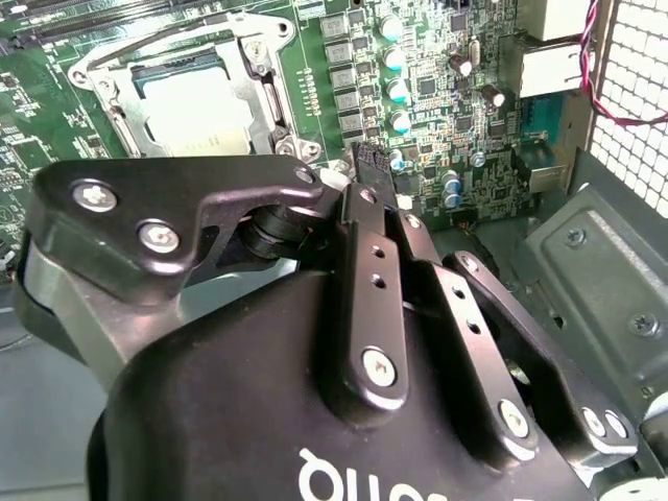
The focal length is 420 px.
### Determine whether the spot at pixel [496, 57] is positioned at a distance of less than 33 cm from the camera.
Yes

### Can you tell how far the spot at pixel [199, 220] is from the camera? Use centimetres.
The camera is 8.2 cm from the spot at pixel [199, 220].

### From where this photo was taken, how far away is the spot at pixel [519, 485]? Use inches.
It's 2.8 in away.

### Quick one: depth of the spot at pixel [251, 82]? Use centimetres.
It's about 18.0 cm away.

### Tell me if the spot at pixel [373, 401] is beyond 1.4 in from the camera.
Yes

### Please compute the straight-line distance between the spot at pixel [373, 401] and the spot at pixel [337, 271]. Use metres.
My estimate is 0.036 m.

